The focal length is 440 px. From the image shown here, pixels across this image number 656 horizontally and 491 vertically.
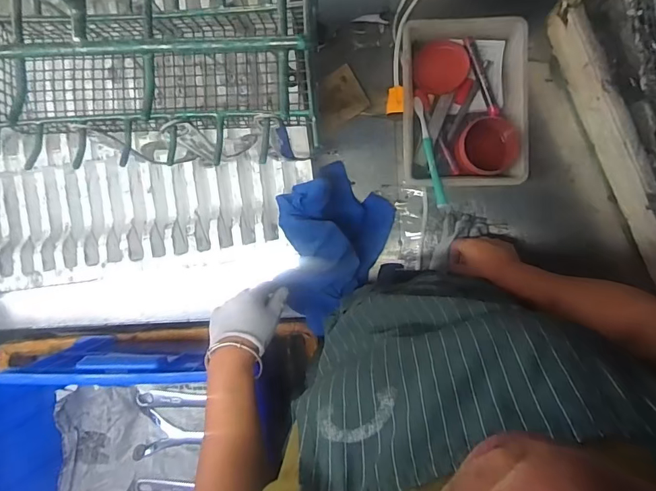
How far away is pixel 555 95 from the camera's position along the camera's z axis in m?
0.700

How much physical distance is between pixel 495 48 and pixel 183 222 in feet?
1.775

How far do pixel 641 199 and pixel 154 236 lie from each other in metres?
0.700

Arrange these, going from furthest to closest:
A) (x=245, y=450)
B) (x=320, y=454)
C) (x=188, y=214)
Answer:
(x=188, y=214) → (x=245, y=450) → (x=320, y=454)

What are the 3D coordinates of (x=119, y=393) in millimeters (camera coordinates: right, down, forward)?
(-315, 223, 671)

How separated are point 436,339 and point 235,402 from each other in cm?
25.5

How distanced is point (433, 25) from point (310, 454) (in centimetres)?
60.3

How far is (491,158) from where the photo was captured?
0.664m

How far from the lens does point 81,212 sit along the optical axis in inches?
27.24

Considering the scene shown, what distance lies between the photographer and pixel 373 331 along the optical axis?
0.432m

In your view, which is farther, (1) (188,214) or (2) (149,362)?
(1) (188,214)

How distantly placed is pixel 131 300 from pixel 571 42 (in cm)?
77.7

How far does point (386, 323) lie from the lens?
437mm

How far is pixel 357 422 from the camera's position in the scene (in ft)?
1.014

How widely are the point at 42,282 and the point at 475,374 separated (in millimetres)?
640

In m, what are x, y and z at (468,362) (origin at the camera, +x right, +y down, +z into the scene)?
(0.099, 0.083, 0.314)

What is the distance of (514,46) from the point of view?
0.655 metres

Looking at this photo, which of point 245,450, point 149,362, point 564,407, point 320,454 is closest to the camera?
point 564,407

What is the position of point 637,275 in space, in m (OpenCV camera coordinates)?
(0.494, 0.048, 0.709)

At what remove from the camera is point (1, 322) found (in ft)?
2.521

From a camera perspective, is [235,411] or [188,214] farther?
[188,214]

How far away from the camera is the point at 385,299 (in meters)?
0.444
